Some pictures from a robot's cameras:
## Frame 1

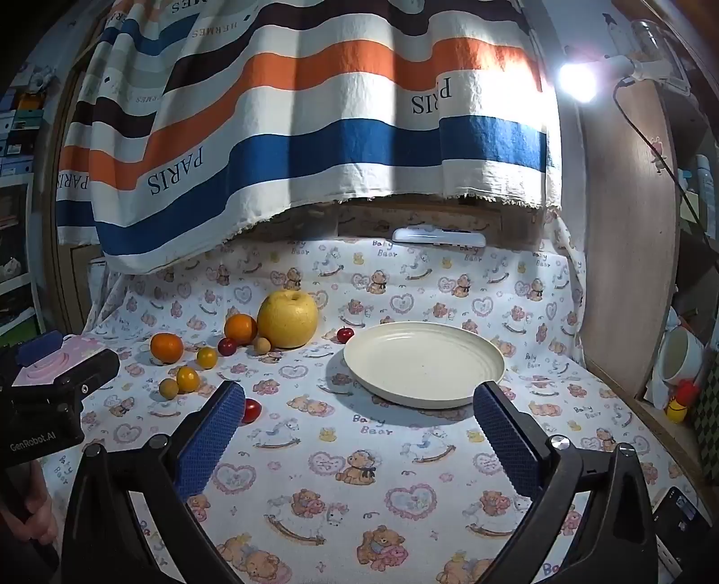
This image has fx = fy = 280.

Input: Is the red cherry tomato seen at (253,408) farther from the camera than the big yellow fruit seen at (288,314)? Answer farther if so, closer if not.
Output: closer
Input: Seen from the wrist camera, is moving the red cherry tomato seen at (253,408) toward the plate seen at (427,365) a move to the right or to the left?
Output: right
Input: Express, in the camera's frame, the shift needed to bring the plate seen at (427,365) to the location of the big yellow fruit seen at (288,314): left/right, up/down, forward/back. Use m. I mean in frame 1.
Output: 0.179 m left / 0.062 m up / 0.027 m forward
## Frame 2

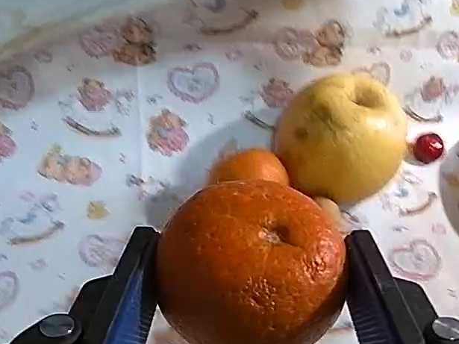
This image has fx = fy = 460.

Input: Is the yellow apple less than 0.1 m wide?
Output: yes
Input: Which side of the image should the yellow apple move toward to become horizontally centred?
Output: left
